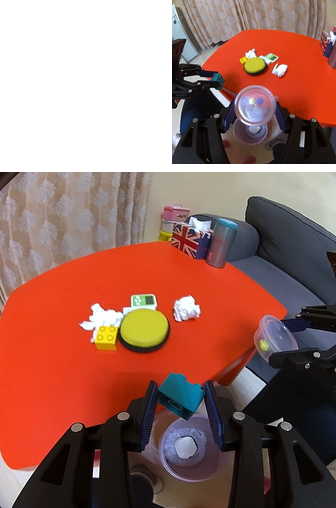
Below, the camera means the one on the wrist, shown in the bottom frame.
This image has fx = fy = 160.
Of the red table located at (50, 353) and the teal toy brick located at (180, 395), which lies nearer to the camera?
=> The teal toy brick, I think.
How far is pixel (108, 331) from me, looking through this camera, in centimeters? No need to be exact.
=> About 22 centimeters from the camera.
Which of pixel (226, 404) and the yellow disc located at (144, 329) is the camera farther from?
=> The yellow disc located at (144, 329) is further away.
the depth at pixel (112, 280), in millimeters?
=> Maybe 346 millimeters.
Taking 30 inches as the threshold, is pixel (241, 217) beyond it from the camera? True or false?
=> true
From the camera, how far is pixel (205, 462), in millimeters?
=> I'd say 435 millimeters.
